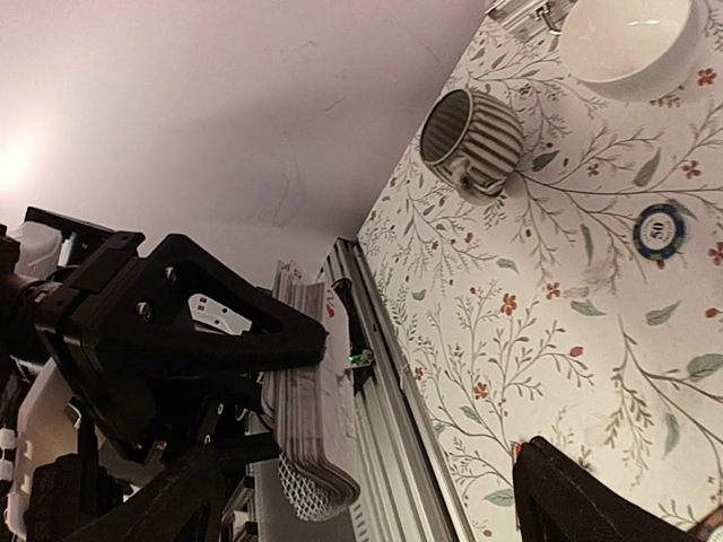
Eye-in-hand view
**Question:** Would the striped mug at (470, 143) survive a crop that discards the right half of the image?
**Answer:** No

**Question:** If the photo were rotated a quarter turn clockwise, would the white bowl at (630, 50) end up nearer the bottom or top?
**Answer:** Bottom

